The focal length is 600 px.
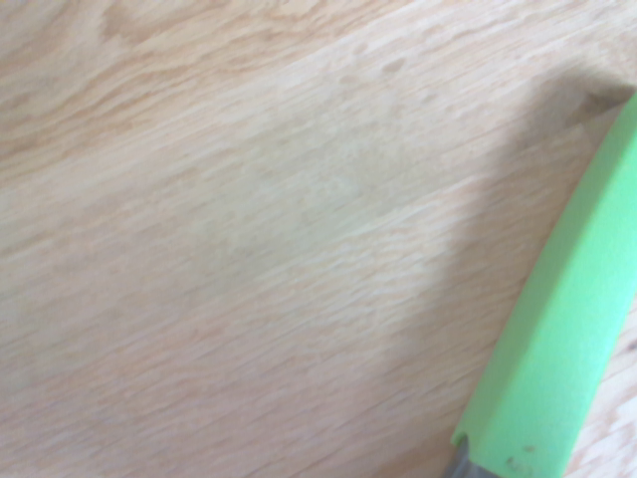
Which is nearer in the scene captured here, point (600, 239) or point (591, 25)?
point (600, 239)

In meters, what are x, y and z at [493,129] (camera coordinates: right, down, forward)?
(0.048, -0.031, 0.167)

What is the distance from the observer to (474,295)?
16.0 cm

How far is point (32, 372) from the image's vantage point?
15.8 cm

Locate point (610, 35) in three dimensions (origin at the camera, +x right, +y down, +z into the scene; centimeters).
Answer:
(8.2, -5.8, 17.1)

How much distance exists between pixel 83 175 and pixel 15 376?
5.6 cm

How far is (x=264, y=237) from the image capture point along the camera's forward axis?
16.3cm

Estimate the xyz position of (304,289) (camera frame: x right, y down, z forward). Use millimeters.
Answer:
(-4, 13, 161)

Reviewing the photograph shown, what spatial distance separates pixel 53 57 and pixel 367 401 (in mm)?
129

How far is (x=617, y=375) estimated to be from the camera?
156mm

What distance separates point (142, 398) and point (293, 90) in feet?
0.303

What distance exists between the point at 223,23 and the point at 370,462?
12.6cm

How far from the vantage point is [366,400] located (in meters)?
0.156

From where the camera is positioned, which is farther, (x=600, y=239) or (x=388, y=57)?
(x=388, y=57)

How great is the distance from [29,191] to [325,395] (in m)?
0.097

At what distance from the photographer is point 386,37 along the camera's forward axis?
0.564 feet

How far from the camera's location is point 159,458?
15.4 cm

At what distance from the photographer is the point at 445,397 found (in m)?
0.156

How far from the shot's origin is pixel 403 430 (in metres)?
0.155

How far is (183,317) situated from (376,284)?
0.170ft
